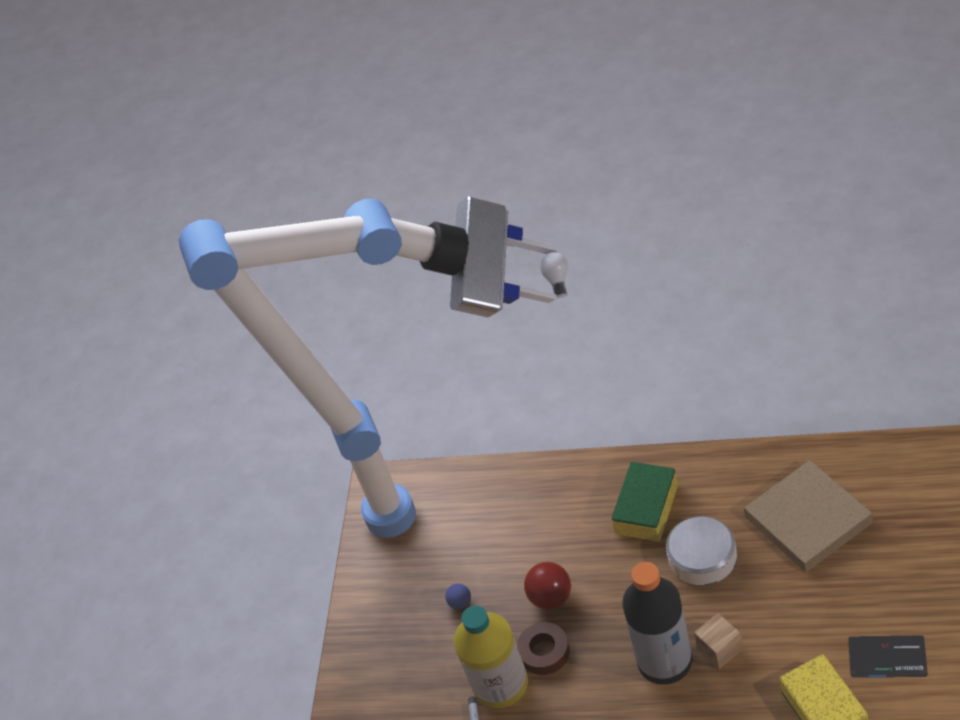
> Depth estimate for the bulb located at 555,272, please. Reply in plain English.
Estimated at 1.83 meters.
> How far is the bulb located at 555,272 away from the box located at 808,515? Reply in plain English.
Estimated: 0.44 meters.
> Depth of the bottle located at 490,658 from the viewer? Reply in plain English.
Roughly 1.75 meters.
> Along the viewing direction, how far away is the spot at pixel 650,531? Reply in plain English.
It's 1.92 meters away.
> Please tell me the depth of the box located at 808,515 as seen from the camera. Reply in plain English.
Roughly 1.89 meters from the viewpoint.
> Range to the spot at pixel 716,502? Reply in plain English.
I'd estimate 1.96 meters.
